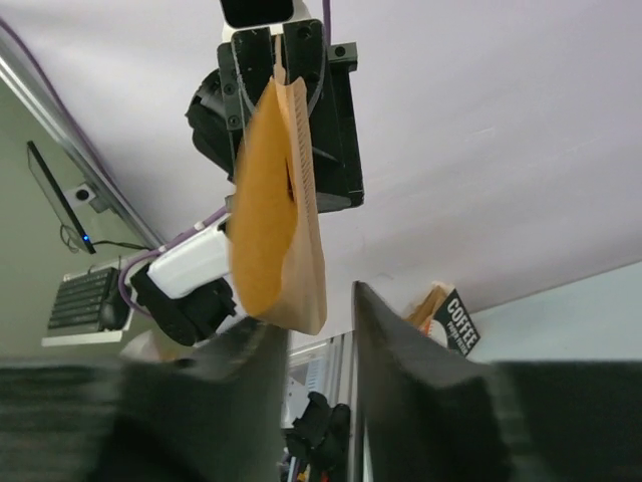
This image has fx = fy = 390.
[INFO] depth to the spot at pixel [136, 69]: 68.2 centimetres.
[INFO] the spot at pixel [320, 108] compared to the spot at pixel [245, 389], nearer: The spot at pixel [245, 389].
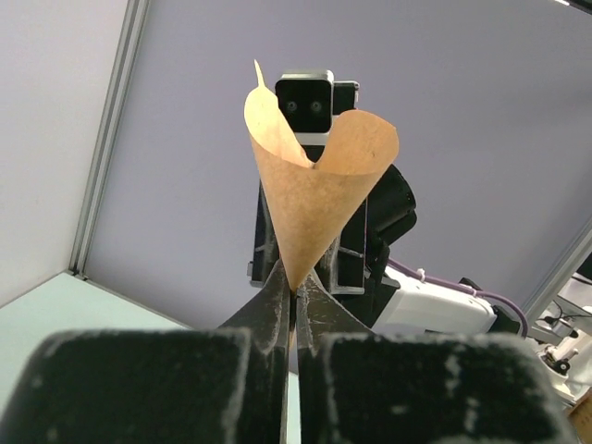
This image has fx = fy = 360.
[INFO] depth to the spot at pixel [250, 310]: 9.3 centimetres.
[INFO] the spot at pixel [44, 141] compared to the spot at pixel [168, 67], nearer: The spot at pixel [44, 141].
